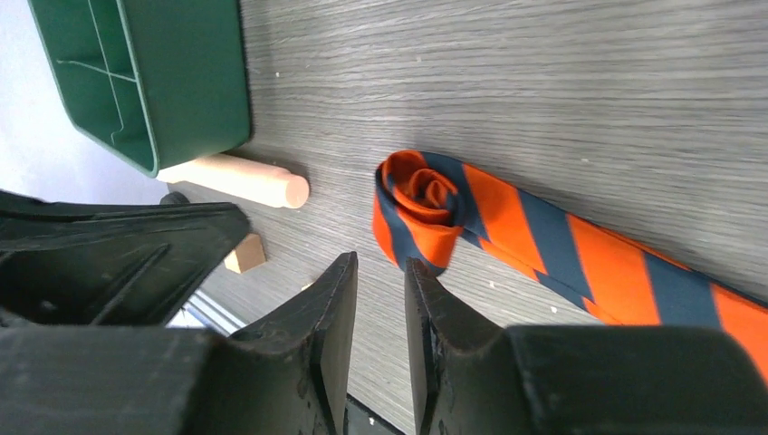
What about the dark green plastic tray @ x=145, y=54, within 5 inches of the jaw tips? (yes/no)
no
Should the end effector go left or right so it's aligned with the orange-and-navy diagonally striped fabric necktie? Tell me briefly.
From what I can see, right.
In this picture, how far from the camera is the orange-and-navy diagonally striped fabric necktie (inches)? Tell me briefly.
7.7 inches.
